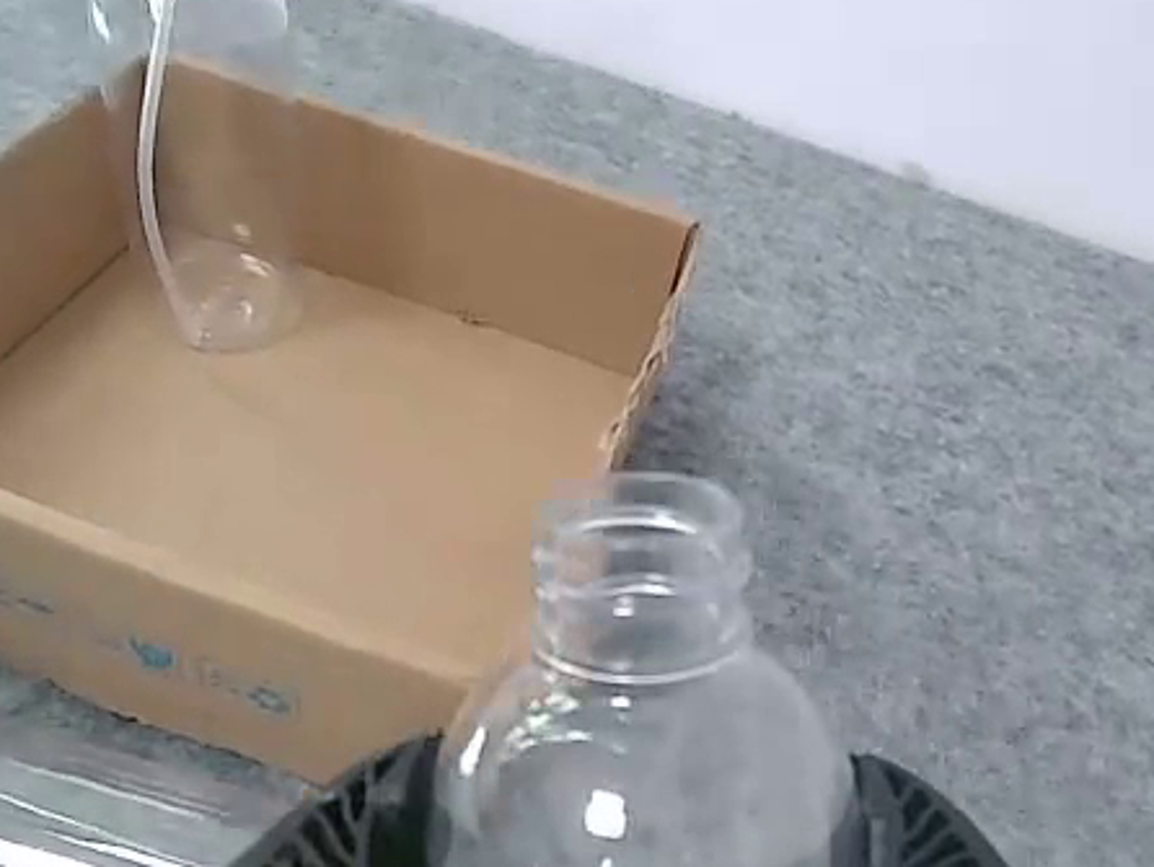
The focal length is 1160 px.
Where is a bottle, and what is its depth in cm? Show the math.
Location: (648, 824)
Edges: (435, 817), (860, 817)
Span in the image = 860 - 435 = 425 px
True span ≈ 4.2 cm
Distance = focal length * true span / span in the image = 1160 * 4.2 / 425 = 11.5 cm
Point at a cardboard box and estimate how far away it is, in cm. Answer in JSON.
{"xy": [262, 552], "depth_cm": 25.1}
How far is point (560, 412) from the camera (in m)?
0.29
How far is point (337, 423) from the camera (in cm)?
27.6
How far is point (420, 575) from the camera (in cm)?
25.4
